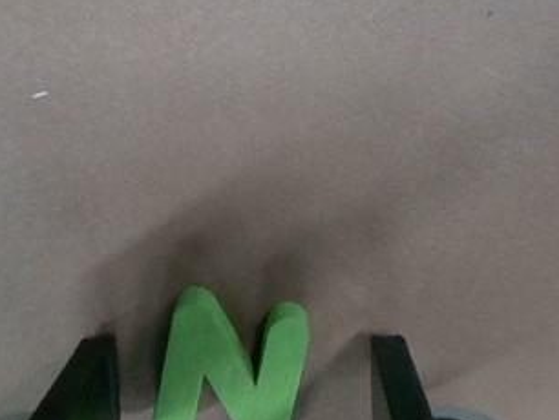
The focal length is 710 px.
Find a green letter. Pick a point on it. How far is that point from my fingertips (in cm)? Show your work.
Where the fingertips would meet: pixel (242, 368), depth ≈ 16.4 cm
Green letter: pixel (205, 349), depth ≈ 14.8 cm
Ahead = object depth - fingertip depth = 14.8 - 16.4 = -1.6 cm
Right of the fingertips ≈ -0.7 cm
Down from the fingertips ≈ -1.0 cm
Total distance = √(ahead² + right² + down²) = √((-1.6)² + (-0.7)² + (-1.0)²) = 2.0 cm
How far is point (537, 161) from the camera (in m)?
0.157
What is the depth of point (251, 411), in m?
0.152
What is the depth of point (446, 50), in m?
0.152
